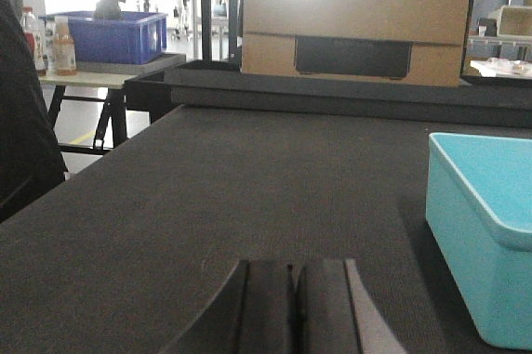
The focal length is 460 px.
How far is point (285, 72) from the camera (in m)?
0.97
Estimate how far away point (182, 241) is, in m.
0.45
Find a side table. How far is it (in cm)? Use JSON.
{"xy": [88, 78], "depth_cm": 133.9}
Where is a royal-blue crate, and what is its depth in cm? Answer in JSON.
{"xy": [111, 38], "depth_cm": 142.3}
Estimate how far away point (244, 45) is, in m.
1.00
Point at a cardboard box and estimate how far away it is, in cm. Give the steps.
Pixel: (354, 26)
Edge pixels: (243, 22), (465, 33)
Apparent span = √((465 - 243)² + (33 - 22)²) = 222 px
Physical span ≈ 45.6 cm
Distance = focal length × physical span / apparent span = 460 × 45.6 / 222 = 94.5 cm
